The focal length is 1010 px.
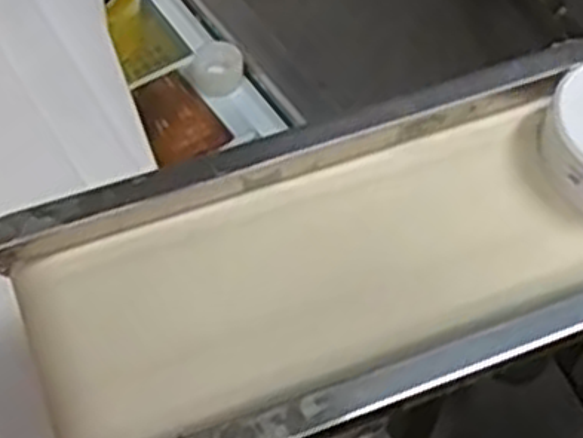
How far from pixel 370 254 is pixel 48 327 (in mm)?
146

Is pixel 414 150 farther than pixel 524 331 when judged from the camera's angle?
Yes

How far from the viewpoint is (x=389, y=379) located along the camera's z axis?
0.412m

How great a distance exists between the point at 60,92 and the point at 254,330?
34.2 centimetres

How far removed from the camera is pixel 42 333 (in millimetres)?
441

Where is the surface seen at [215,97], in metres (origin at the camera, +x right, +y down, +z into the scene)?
(-0.059, -0.094, 0.782)

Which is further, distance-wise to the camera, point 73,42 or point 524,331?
point 73,42

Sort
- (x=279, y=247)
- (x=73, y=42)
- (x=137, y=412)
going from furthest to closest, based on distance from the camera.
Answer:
(x=73, y=42), (x=279, y=247), (x=137, y=412)

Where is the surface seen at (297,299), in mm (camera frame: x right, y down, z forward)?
(3, 35, 443)

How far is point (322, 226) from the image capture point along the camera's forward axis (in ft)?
1.525

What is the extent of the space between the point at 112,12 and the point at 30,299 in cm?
36.4

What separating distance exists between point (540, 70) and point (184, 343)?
0.217 m

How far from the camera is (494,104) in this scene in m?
0.492

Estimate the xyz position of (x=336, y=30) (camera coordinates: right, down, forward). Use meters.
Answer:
(0.064, -0.269, 1.445)

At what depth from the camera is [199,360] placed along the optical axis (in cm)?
42.4

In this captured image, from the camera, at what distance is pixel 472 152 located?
0.489 meters

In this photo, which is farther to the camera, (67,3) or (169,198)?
(67,3)

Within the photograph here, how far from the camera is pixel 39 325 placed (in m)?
0.443

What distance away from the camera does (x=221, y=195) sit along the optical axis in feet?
1.514

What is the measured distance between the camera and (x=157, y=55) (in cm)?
84.6

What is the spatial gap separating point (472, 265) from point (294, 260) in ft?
0.266

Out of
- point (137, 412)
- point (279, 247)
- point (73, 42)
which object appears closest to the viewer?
point (137, 412)

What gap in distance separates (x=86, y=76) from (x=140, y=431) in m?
0.371
